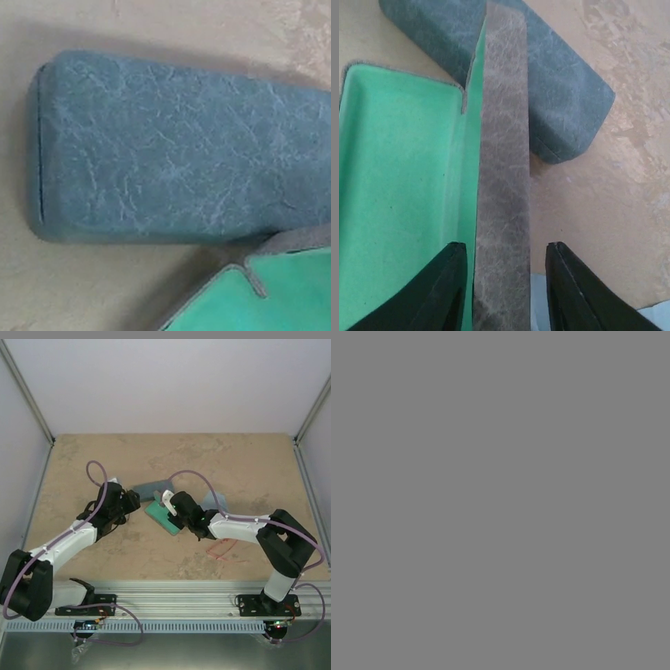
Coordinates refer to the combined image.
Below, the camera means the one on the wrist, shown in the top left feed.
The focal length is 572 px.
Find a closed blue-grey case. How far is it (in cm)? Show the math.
Location: (207, 152)
Endpoints: (210, 70), (210, 242)
Span in the image = 242 - 70 = 172 px
Real span ≈ 6.8 cm
Depth = focal length × real span / span in the image = 572 × 6.8 / 172 = 22.6 cm
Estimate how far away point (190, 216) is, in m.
0.202
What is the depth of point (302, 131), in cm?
24.2
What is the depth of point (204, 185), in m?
0.208
